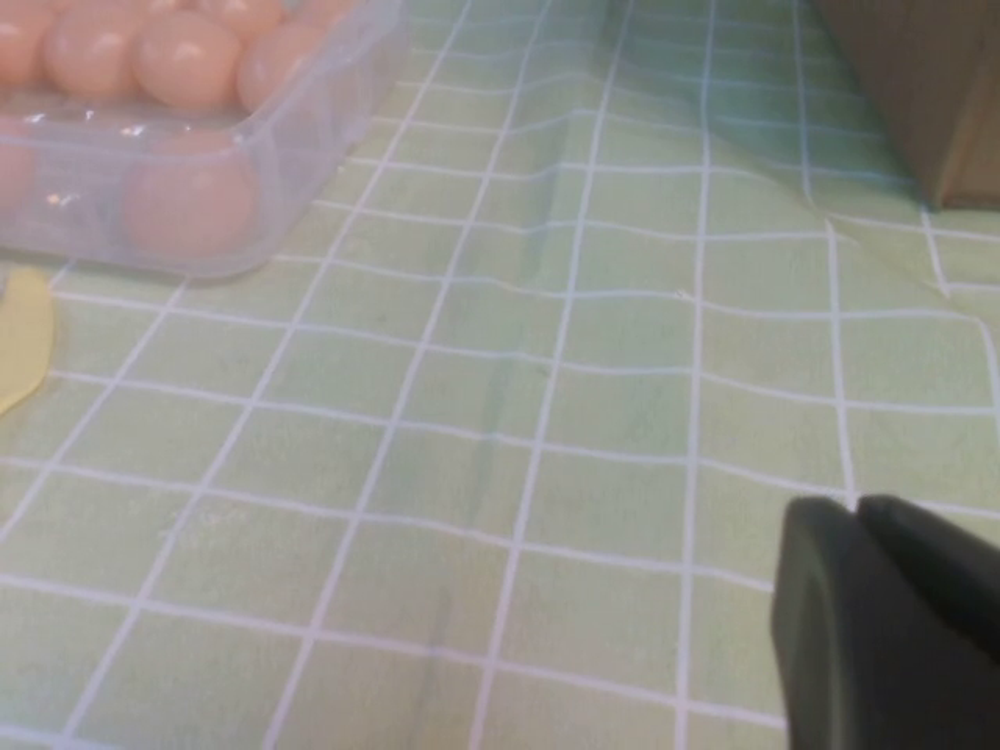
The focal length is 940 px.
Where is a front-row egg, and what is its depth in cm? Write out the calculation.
Position in the image: (189, 207)
Endpoints: (124, 195), (258, 195)
Size in the image = 258 - 124 = 134 px
True size ≈ 4.4 cm
Depth = focal length · true size / size in the image = 940 · 4.4 / 134 = 30.9 cm
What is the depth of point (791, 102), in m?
0.45
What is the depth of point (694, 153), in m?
0.40
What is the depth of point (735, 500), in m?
0.27
